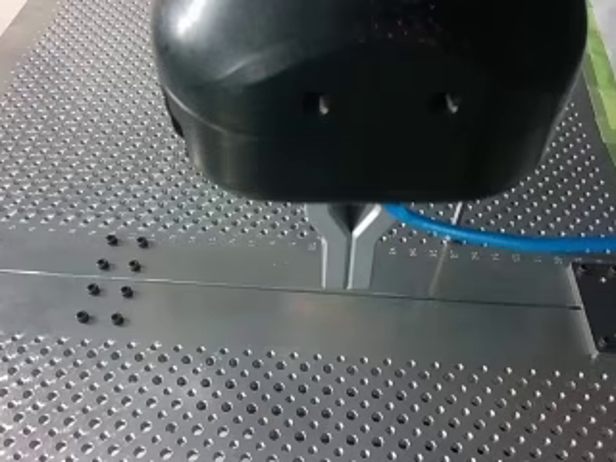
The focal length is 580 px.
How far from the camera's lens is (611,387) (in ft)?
1.585

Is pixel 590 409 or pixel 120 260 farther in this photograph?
pixel 120 260

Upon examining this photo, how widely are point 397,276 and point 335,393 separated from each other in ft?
0.450

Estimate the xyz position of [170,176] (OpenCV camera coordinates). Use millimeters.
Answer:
(-151, -60, 642)

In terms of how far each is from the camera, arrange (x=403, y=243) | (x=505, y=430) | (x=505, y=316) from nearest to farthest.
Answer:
(x=505, y=430), (x=505, y=316), (x=403, y=243)

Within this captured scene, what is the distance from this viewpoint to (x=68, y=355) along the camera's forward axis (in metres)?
0.495

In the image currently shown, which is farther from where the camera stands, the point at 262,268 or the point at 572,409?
the point at 262,268

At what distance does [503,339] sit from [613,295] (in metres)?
0.119

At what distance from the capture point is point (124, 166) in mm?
650

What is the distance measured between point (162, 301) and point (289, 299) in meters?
0.116

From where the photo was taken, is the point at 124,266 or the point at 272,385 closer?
the point at 272,385

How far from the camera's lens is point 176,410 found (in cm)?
46.0

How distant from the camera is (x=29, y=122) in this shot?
69.7 centimetres

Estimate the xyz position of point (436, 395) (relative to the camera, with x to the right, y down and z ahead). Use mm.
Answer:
(104, 134, 474)

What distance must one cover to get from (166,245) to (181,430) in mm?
193

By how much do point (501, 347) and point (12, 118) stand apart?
60.2cm

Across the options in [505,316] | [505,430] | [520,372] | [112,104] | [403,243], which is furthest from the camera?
[112,104]

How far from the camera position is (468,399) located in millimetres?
473

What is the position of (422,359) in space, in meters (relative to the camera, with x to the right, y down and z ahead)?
(0.098, 0.109, 0.497)

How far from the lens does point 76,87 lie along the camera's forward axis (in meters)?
0.745

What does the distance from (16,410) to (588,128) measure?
67.5cm

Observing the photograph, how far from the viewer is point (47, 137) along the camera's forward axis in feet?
2.230

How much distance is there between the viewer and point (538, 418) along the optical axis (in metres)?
0.464
